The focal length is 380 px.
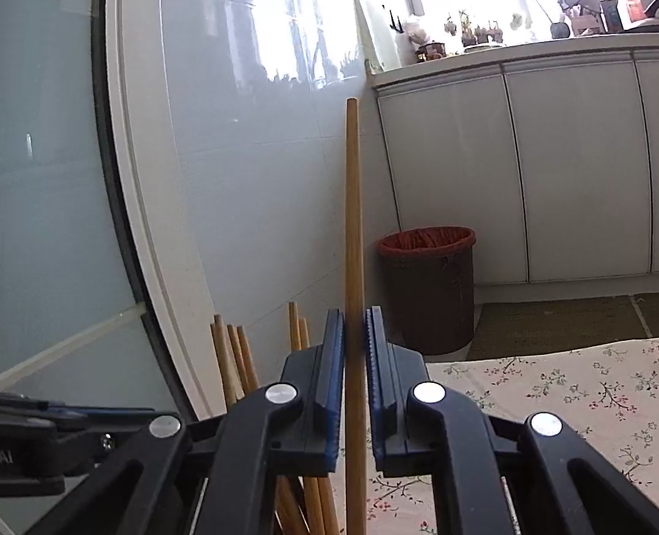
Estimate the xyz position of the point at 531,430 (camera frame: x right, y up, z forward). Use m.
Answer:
(0.041, -0.036, 0.065)

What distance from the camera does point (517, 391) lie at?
360 millimetres

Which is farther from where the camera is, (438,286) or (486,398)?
(438,286)

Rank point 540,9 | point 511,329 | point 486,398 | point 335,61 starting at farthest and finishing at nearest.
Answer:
1. point 540,9
2. point 511,329
3. point 335,61
4. point 486,398

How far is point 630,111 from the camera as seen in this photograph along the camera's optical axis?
69.8 cm

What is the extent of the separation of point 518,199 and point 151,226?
3.127 ft

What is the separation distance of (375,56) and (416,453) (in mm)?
1184

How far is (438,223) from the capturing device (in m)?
1.113

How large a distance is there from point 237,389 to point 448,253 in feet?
2.443

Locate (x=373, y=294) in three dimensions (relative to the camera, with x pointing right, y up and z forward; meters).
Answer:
(0.118, -0.073, 1.011)

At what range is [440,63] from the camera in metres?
0.916

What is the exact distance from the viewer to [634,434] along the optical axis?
239 mm

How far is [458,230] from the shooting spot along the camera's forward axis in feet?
3.298

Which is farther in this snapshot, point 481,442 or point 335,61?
point 335,61

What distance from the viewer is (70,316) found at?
28.0 centimetres

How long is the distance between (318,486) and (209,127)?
0.536 m

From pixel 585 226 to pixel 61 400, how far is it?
1.166 meters

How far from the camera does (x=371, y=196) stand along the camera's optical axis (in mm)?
1031

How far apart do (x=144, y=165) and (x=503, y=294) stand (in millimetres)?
1065

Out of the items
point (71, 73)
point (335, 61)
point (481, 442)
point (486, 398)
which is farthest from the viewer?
point (335, 61)

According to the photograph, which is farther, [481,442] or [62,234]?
[62,234]

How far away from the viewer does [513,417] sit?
32.9 cm

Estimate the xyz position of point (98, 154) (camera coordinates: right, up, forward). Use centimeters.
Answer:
(-22.7, 10.3, 30.5)
